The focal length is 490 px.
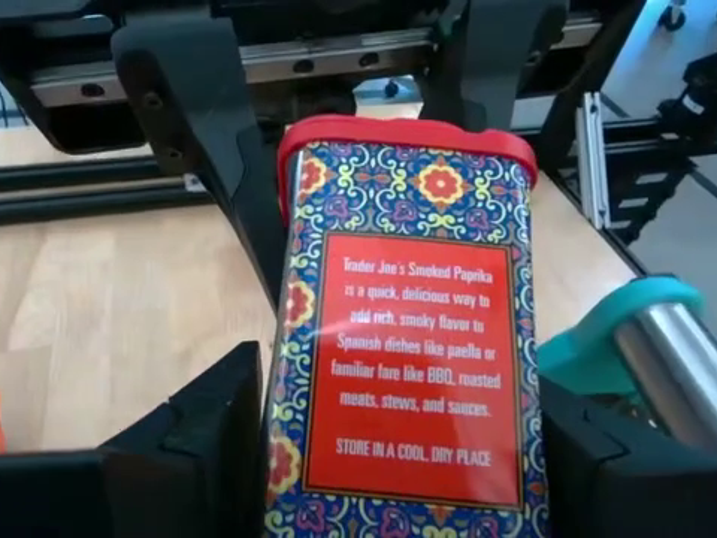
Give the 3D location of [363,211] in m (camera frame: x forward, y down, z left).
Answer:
(0.080, -0.009, -0.001)

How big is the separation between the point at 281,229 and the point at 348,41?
0.213ft

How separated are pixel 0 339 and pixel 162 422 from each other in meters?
0.398

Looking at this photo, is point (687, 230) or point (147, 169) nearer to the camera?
point (147, 169)

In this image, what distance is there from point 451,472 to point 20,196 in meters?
0.528

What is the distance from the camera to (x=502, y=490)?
6.5 cm

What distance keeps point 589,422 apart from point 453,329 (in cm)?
2.3

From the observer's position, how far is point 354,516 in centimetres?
6.2

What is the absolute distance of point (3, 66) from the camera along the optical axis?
112 millimetres

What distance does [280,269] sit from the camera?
111mm

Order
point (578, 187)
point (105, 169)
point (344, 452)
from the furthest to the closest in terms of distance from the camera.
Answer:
1. point (578, 187)
2. point (105, 169)
3. point (344, 452)

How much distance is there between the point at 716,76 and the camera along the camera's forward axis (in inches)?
25.37

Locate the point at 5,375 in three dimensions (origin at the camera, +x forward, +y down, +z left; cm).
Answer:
(34.4, 8.2, 27.0)

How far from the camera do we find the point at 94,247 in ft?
1.451

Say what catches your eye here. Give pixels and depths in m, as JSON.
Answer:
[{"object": "paprika tin", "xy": [410, 344], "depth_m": 0.071}]

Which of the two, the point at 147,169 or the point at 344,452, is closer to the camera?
the point at 344,452

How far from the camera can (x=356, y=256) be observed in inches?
3.02

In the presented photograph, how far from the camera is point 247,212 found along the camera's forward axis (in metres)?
0.111
